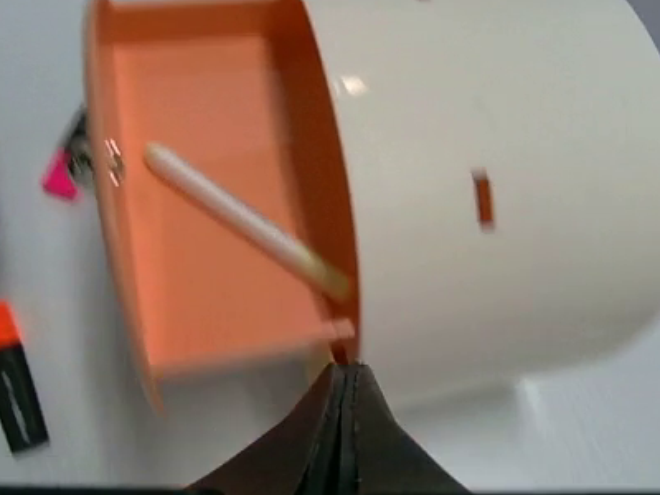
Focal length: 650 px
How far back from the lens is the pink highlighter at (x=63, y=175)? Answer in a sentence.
Along the camera's viewing axis, the pink highlighter at (x=63, y=175) is 512 millimetres out.
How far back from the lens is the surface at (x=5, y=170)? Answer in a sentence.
Along the camera's viewing axis, the surface at (x=5, y=170) is 517 millimetres out.
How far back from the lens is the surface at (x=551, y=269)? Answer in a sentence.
Along the camera's viewing axis, the surface at (x=551, y=269) is 281 millimetres out.
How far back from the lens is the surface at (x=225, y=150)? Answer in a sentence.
Along the camera's viewing axis, the surface at (x=225, y=150) is 336 millimetres out.
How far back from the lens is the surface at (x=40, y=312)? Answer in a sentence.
Along the camera's viewing axis, the surface at (x=40, y=312) is 469 millimetres out.
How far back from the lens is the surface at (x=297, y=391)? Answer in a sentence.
Along the camera's viewing axis, the surface at (x=297, y=391) is 462 millimetres out.
